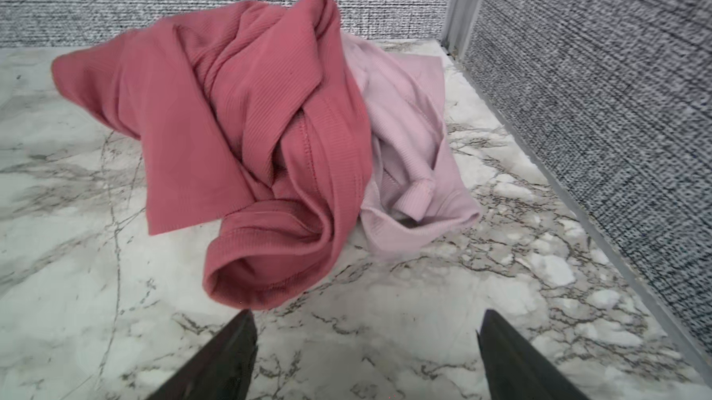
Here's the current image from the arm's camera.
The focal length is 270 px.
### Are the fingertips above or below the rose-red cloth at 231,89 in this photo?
In the photo, the fingertips are below the rose-red cloth at 231,89.

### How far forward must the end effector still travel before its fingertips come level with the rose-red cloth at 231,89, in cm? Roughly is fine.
Approx. 10 centimetres.

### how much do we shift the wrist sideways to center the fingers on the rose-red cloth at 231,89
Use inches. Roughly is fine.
Something like 3 inches left.

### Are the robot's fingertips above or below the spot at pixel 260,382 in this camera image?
In the camera image, the robot's fingertips are above the spot at pixel 260,382.

